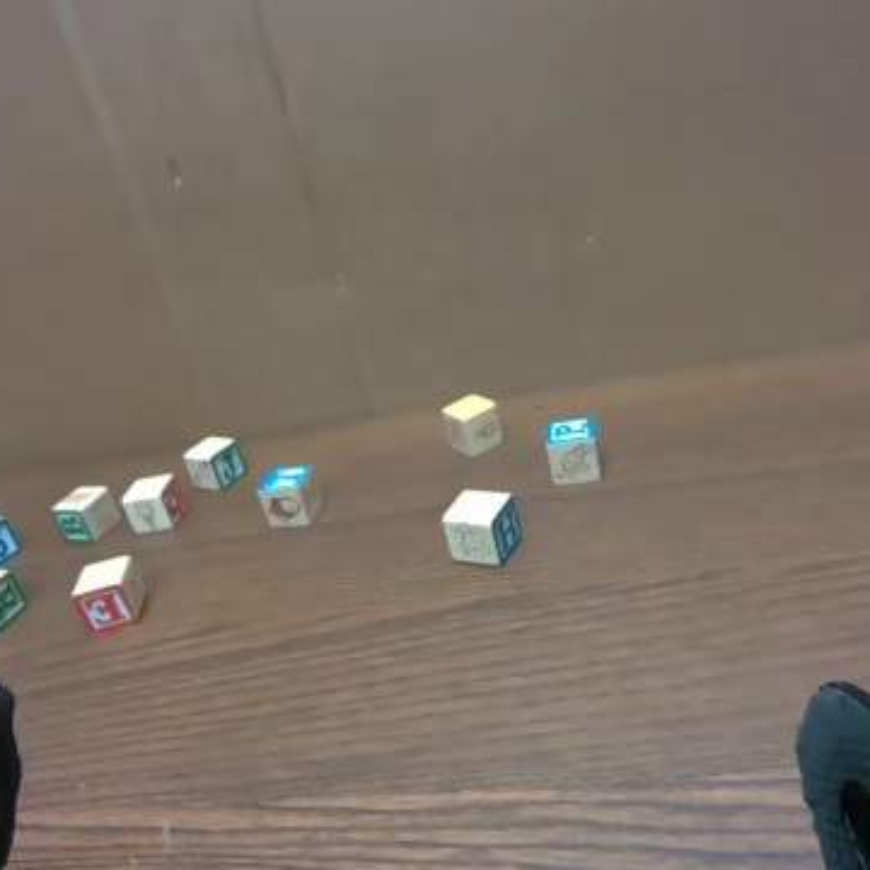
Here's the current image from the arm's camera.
- if the hand moves 400 mm straight ahead, does it still fall short of the hammer-print cube at column 107, row 593
Return a boolean.
- False
- Camera distance of the pale hammer-printed wooden cube at column 472, row 424?
- Approximately 541 mm.
- In the left-right direction, how far is the pale hammer-printed wooden cube at column 472, row 424 from the fingers?
- Right: 29 mm.
- Compared with the jaws, is the hammer-print cube at column 107, row 593 on the left or the right?
- Left.
